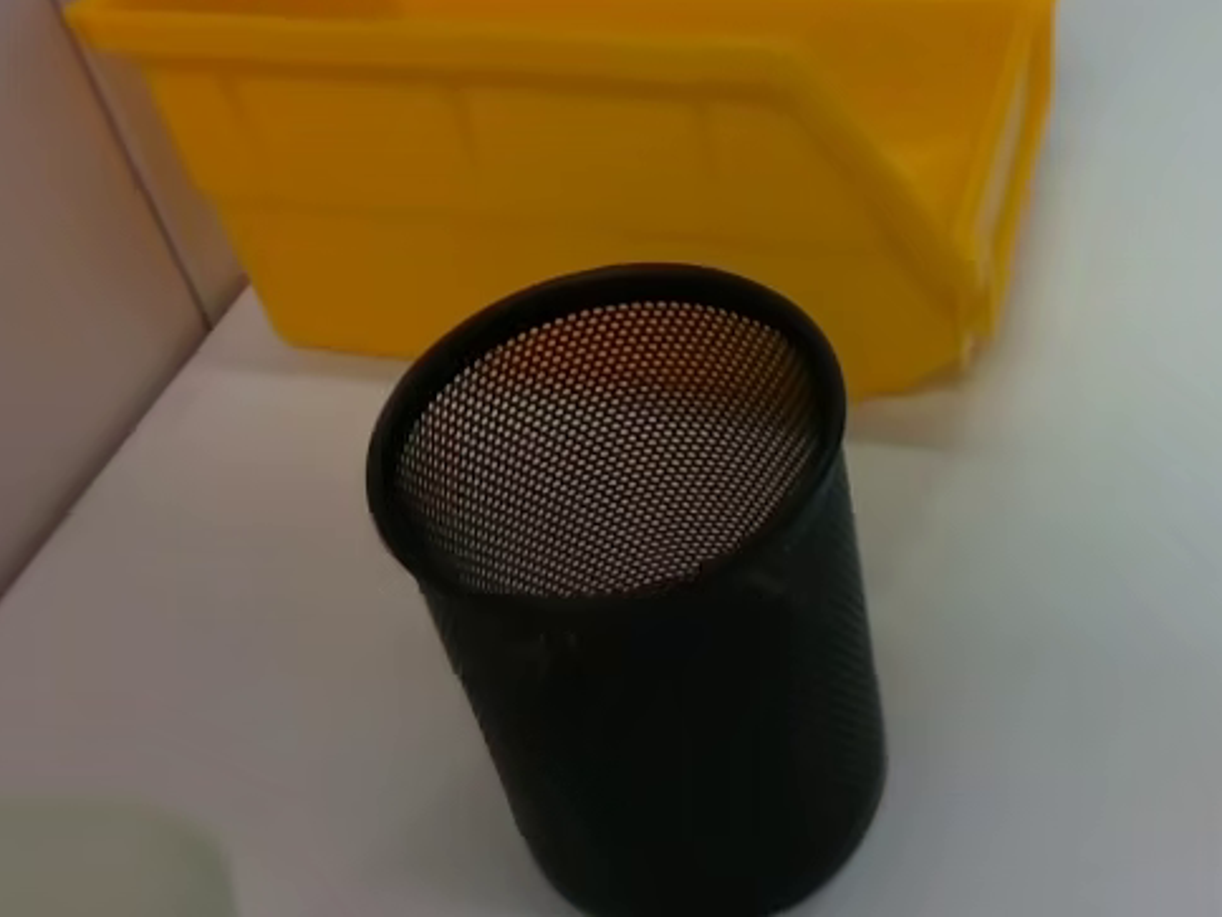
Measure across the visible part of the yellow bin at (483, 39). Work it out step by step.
Actual size ≈ 24.2 cm
Edge pixels: (152, 85), (1049, 85)
Size in pixels = 1049 - 152 = 897 px
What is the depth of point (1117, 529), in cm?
36.4
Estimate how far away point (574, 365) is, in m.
0.304
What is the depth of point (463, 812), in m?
0.328
